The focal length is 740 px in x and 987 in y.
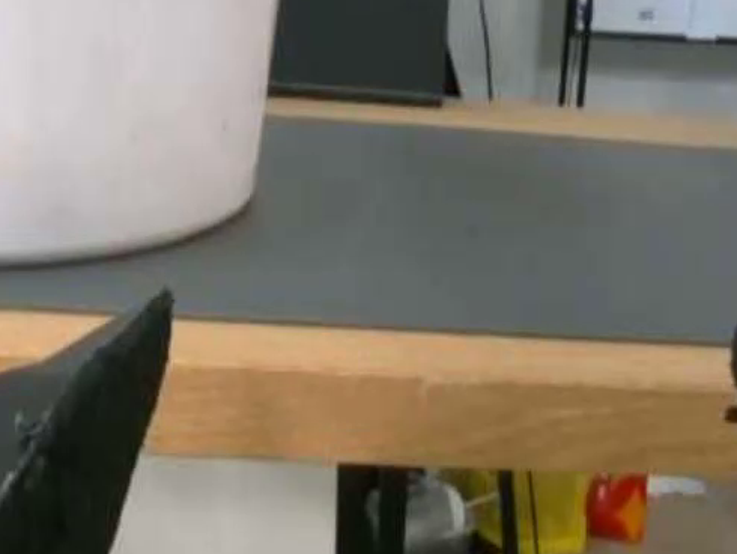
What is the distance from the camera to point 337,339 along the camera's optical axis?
22.6 centimetres

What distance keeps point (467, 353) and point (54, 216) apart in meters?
0.142

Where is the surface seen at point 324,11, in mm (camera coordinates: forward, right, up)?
(710, -41, 188)

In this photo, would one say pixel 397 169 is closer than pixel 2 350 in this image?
No

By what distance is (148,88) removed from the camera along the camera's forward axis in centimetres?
25.6

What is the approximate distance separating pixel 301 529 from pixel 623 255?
748 mm

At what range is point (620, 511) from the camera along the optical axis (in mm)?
1619

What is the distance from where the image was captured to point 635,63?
292.3 centimetres

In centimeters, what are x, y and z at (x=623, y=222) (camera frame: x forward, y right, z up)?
(36.4, 12.8, 2.0)

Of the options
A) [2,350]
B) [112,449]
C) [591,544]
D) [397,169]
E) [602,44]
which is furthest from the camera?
[602,44]

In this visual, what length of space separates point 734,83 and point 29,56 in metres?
3.189

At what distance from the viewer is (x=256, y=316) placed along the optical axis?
0.236 m

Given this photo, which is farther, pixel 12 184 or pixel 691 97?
pixel 691 97

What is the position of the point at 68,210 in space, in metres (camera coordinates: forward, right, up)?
(0.253, -0.102, 0.017)

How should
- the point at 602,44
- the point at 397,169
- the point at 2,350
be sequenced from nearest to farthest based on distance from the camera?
the point at 2,350 < the point at 397,169 < the point at 602,44

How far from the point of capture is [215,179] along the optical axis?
0.297 metres

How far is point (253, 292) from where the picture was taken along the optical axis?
251mm

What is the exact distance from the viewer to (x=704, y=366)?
8.68 inches

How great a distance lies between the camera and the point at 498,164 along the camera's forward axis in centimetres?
46.4

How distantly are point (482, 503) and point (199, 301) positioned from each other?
129.7 cm

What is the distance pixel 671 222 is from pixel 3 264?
30.1 centimetres

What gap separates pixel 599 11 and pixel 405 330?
9.211 ft

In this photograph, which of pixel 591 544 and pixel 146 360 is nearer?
pixel 146 360
